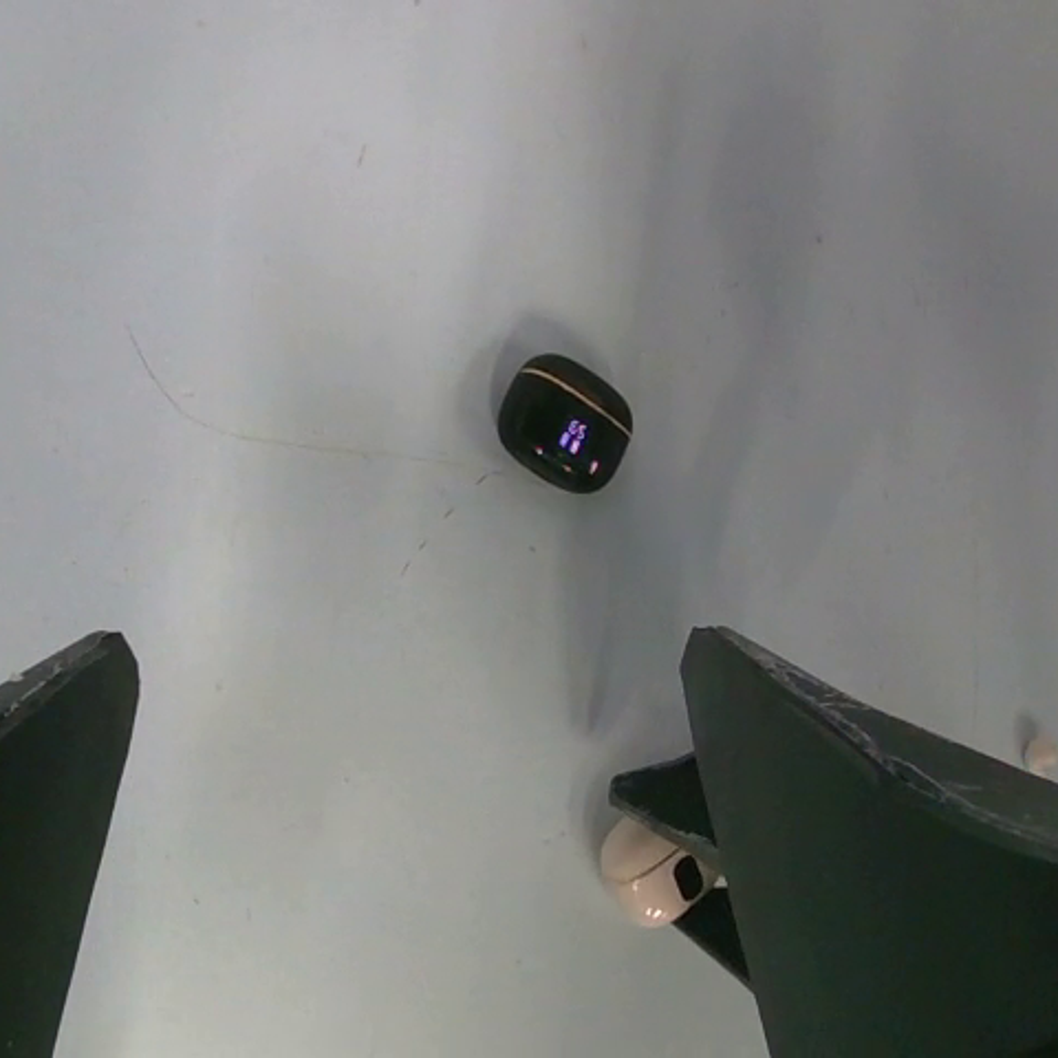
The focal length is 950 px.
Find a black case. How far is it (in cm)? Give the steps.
Location: (565, 424)
Endpoints: (505, 394), (625, 454)
Span in the image = √((625 - 505)² + (454 - 394)²) = 134 px
Actual span ≈ 5.3 cm
Depth = focal length × actual span / span in the image = 950 × 5.3 / 134 = 37.6 cm
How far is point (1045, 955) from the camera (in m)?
0.07
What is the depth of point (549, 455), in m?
0.36
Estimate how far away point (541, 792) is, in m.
0.38
